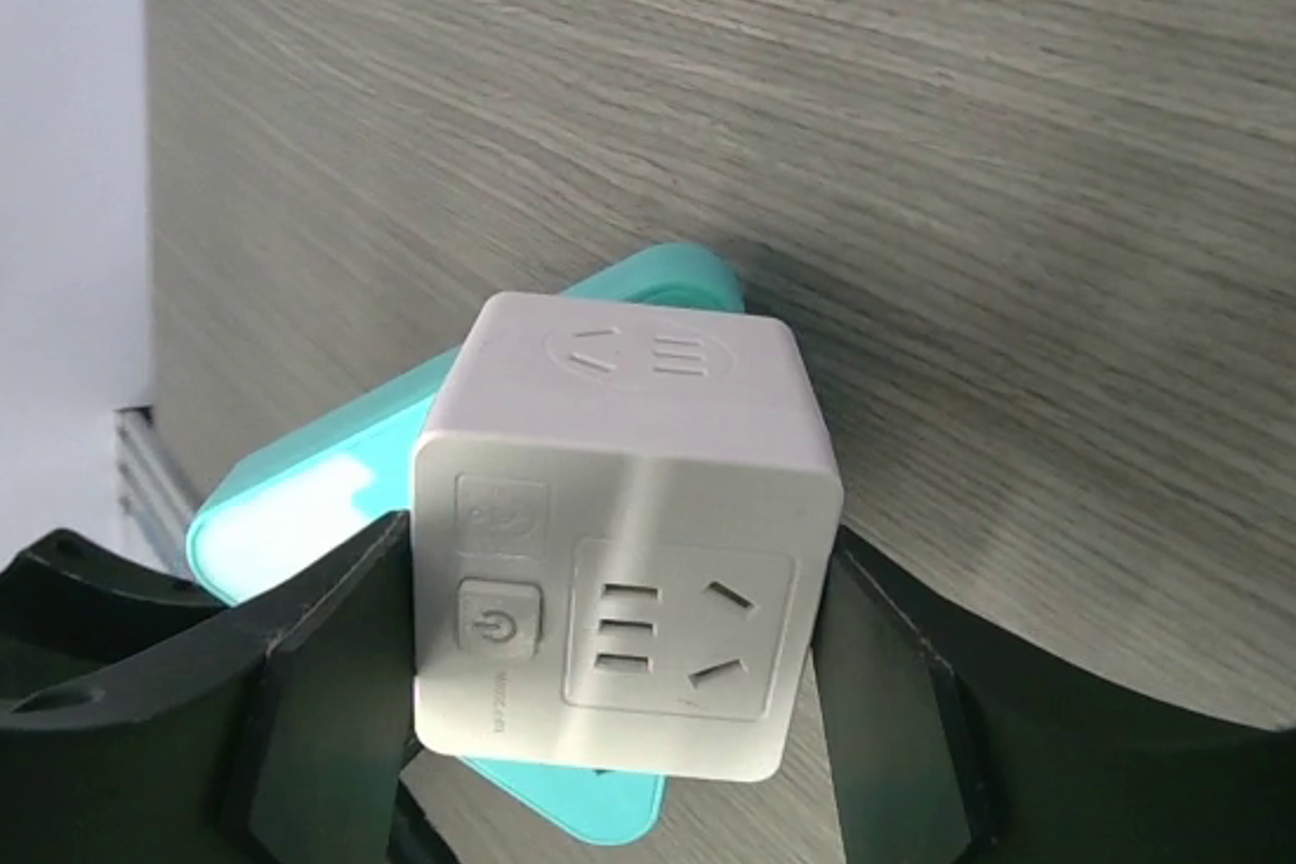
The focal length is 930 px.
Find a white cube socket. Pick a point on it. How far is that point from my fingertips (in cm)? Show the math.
Where the fingertips would meet: at (619, 541), depth ≈ 14.9 cm
White cube socket: at (630, 490), depth ≈ 12.4 cm
Ahead = object depth - fingertip depth = 12.4 - 14.9 = -2.5 cm
Right of the fingertips ≈ 0.2 cm
Down from the fingertips ≈ -1.0 cm
Straight-line distance = √(ahead² + right² + down²) = √((-2.5)² + 0.2² + (-1.0)²) = 2.7 cm
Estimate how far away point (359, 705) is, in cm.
10.9
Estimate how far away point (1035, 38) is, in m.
0.15
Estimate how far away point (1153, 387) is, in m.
0.15
